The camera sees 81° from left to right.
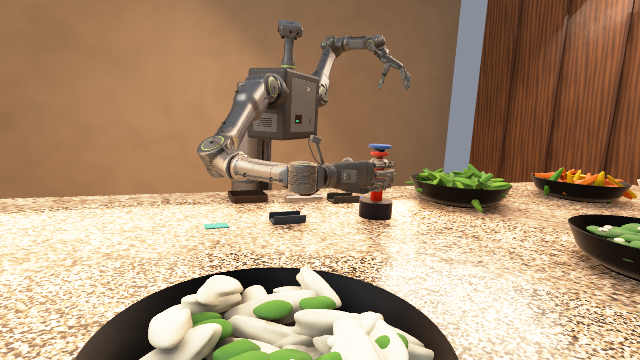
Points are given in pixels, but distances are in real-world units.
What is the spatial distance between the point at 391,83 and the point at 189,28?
241.9 cm

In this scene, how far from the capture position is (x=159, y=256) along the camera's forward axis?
0.75m

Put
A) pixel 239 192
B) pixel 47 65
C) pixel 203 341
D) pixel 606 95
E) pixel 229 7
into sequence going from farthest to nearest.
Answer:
pixel 229 7 > pixel 47 65 > pixel 606 95 > pixel 239 192 > pixel 203 341

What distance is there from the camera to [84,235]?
2.792ft

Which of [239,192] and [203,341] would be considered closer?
[203,341]

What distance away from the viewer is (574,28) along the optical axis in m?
2.93

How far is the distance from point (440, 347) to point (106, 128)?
12.933 feet

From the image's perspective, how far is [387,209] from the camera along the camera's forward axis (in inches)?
43.37

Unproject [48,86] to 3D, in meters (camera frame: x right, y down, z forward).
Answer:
(-2.432, -0.838, 3.369)

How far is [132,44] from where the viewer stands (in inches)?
140.28

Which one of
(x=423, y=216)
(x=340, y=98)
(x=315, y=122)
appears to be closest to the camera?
(x=423, y=216)

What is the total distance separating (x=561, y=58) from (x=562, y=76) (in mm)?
141

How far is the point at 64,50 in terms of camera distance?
3.37 m

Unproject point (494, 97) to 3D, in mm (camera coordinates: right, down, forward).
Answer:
(1690, -799, 3643)

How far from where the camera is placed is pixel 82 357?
0.32 meters

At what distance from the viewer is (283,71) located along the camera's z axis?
1.51 m

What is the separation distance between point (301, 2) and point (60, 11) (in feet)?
7.47

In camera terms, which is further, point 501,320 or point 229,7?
point 229,7

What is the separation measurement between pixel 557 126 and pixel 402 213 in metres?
2.57

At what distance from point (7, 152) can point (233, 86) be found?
2.10m

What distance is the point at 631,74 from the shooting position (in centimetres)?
258.2

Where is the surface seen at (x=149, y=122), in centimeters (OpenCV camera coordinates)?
(-169.3, -57.1, 373.4)

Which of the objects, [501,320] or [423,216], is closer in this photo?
[501,320]
